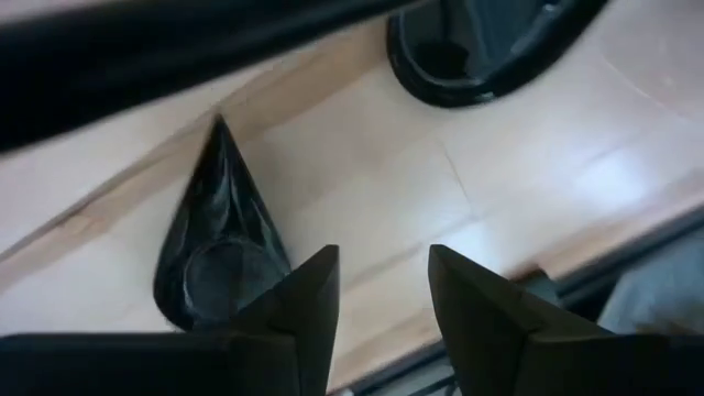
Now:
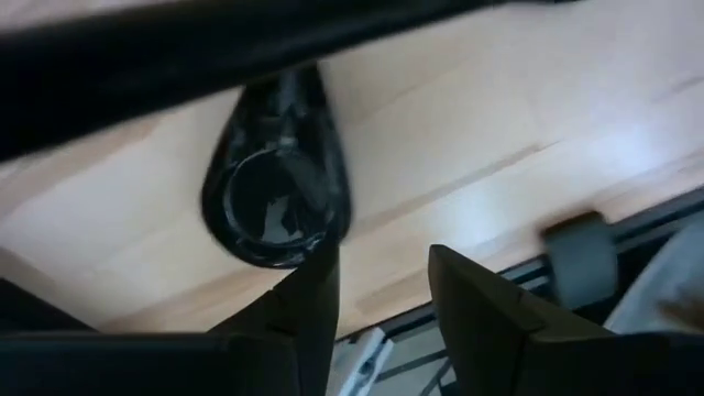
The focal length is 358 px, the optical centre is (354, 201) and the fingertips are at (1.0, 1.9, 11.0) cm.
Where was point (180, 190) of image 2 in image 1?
[137, 282]
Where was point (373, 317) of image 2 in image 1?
[344, 379]
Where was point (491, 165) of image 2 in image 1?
[434, 233]
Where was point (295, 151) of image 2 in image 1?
[242, 237]
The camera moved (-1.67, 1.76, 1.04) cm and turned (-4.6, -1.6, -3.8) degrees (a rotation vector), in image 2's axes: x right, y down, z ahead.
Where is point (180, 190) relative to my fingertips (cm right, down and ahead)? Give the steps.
Same point in image 1: (137, 282)
Lens distortion: small
Corrected for the turn = (137, 282) rotated by (4.6, 1.6, 3.8) degrees = (149, 238)
Disparity in y = 238 - 190 = 48 px
Pixels from centre = 238 - 201 = 37 px
Depth = (focal length * move down - pixels from centre * move ahead) / disparity = (358 * 1.76 - 37 * 1.04) / 48 = (630.08 - 38.48) / 48 = 591.6 / 48 = 12.3 cm
Right of the camera = (x - centre x) * depth / focal length = (180 - 354) * 12.3 / 358 = -6.0 cm
Down from the camera = (y - centre y) * depth / focal length = (190 - 201) * 12.3 / 358 = -0.4 cm
Offset = (right, down, depth) - fingertips = (-6.0, -0.4, 12.3) - (1.0, 1.9, 11.0) = (-7.0, -2.3, 1.3) cm
Between the fingers? no
